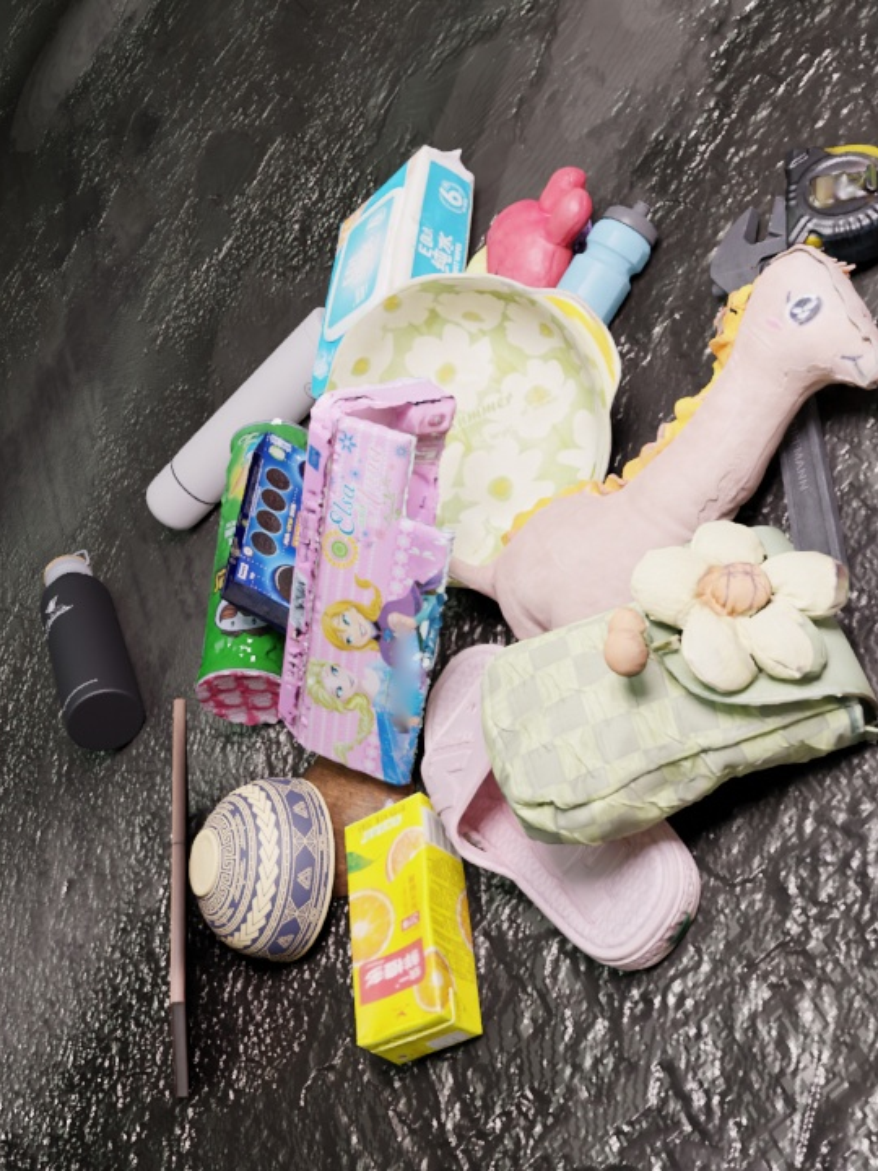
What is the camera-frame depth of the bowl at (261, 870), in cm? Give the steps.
Opposite edges: (276, 777), (275, 962)
Actual span across the line of sight ≈ 11.4 cm
Apparent span = √((276 - 275)² + (962 - 777)²) = 185 px
Focal length ≈ 1490 px
Distance from the camera = focal length · actual span / apparent span = 1490 · 11.4 / 185 = 91.8 cm
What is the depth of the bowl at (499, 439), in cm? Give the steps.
Opposite edges: (404, 283), (565, 489)
Actual span across the line of sight ≈ 15.9 cm
Apparent span = √((565 - 404)² + (489 - 283)²) = 261 px
Distance from the camera = focal length · actual span / apparent span = 1490 · 15.9 / 261 = 90.8 cm
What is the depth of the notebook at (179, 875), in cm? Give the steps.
Opposite edges: (179, 699), (177, 1098)
Actual span across the line of sight ≈ 25.5 cm
Apparent span = √((179 - 177)² + (1098 - 699)²) = 399 px
Distance from the camera = focal length · actual span / apparent span = 1490 · 25.5 / 399 = 95.2 cm
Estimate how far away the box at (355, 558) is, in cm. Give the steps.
Opposite edges: (399, 380), (355, 772)
Actual span across the line of sight ≈ 22.5 cm
Apparent span = √((399 - 355)² + (772 - 380)²) = 394 px
Distance from the camera = focal length · actual span / apparent span = 1490 · 22.5 / 394 = 85.1 cm
